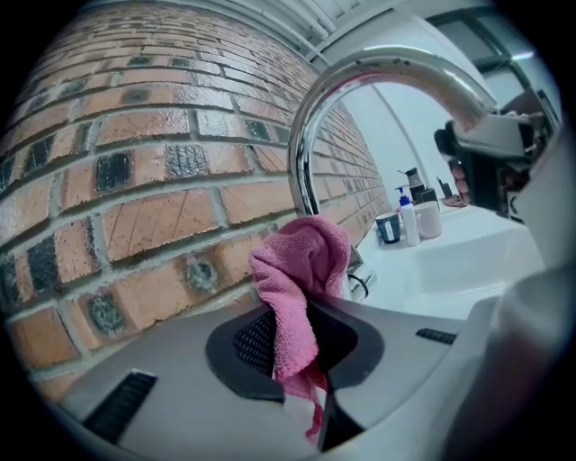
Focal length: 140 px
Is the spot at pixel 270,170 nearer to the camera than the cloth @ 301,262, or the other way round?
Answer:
The cloth @ 301,262.
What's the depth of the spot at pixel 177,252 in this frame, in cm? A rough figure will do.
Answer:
10 centimeters.
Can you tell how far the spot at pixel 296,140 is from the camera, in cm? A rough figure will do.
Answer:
10 centimeters.
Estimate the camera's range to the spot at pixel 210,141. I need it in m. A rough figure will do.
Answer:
0.14 meters.
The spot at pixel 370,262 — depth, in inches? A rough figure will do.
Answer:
13 inches.
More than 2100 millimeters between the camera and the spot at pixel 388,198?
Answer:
No.
